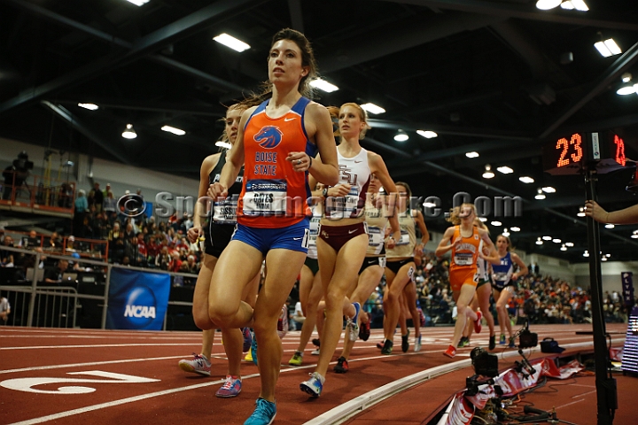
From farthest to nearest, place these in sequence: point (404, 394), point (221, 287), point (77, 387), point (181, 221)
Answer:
1. point (181, 221)
2. point (404, 394)
3. point (77, 387)
4. point (221, 287)

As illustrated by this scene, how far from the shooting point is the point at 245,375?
14.8 ft

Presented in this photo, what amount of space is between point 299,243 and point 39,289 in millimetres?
9110

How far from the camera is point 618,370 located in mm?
7441

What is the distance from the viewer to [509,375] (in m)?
5.64

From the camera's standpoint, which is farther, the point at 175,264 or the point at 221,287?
the point at 175,264

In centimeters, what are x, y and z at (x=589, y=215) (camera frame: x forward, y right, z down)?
(397, 197, 2)

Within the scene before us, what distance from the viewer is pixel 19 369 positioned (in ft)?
13.0

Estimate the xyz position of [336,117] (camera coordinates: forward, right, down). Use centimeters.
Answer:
(523, 17, -91)

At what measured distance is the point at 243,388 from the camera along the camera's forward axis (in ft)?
12.7

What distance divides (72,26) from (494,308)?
22956 mm

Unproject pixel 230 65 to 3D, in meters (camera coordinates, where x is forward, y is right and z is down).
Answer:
(14.16, -2.29, -3.82)

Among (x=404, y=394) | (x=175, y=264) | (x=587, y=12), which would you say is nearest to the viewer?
(x=404, y=394)

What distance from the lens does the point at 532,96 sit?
14109mm

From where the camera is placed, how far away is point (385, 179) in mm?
5348

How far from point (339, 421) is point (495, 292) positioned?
8058 millimetres

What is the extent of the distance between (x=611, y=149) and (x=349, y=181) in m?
2.14

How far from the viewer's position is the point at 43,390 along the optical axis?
329 centimetres

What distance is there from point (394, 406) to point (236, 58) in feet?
39.8

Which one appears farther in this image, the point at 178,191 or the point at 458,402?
the point at 178,191

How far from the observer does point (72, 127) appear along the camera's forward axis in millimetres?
20266

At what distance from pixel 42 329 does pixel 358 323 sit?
19.2 feet

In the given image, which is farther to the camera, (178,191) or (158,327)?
(178,191)
